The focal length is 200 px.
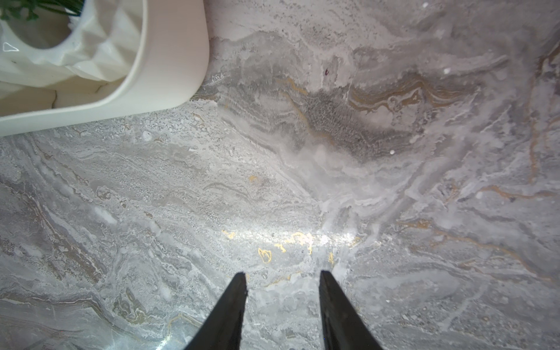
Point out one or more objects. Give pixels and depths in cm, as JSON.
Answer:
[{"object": "ribbed pot", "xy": [100, 45], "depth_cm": 11.1}]

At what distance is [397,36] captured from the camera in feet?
0.470

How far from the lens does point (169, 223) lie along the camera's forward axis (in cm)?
21.7

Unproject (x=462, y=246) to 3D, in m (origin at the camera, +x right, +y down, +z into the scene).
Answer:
(0.148, 0.057, 0.159)

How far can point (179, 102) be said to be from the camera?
16.7cm

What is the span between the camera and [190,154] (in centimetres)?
19.7

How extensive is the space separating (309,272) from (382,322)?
0.079 m

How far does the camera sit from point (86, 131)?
218mm

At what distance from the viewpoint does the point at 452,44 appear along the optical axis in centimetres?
13.8

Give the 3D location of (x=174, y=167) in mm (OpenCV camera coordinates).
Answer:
(-109, -4, 203)

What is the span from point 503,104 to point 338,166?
118 millimetres

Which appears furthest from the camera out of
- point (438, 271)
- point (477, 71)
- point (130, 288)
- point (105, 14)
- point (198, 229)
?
point (130, 288)

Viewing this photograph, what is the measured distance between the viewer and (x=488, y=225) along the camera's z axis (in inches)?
6.02

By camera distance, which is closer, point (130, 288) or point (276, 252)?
point (276, 252)

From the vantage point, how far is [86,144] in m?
0.222

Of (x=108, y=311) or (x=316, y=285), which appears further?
(x=108, y=311)

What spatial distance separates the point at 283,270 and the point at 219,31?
0.214 meters

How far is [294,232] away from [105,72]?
0.181m
